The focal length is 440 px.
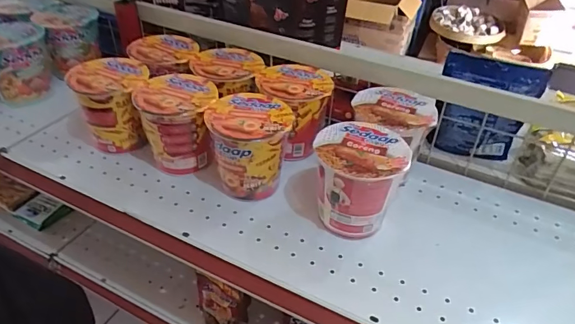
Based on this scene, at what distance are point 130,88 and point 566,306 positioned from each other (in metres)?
0.574

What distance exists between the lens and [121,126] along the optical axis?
0.602 meters

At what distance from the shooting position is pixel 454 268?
0.506 metres

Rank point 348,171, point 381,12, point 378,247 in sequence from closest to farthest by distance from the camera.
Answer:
point 348,171
point 378,247
point 381,12

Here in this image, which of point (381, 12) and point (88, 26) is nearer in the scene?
point (88, 26)

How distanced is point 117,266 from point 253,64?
441 millimetres

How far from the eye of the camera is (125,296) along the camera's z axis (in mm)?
728

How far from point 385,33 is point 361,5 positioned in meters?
0.211

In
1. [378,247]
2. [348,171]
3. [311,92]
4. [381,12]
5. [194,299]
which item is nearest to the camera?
[348,171]

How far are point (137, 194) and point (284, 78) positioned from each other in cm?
26.0

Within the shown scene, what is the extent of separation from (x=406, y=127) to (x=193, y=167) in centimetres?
28.8

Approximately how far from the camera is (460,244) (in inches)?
21.06

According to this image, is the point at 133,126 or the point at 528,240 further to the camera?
the point at 133,126

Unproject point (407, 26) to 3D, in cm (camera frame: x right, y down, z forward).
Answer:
(56.2, -63.6, 204.2)

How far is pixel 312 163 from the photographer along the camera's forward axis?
648 mm

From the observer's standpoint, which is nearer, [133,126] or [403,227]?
[403,227]

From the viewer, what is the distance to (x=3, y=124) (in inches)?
26.42

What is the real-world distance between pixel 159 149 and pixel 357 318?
1.071 feet

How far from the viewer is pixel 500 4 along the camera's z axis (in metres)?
2.373

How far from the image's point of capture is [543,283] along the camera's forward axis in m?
0.491

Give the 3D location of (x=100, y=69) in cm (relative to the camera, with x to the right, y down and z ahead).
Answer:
(-26.2, -12.9, 61.0)

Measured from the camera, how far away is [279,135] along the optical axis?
0.515 meters

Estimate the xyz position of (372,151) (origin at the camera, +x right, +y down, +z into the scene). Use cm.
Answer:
(9.6, -1.2, 49.6)
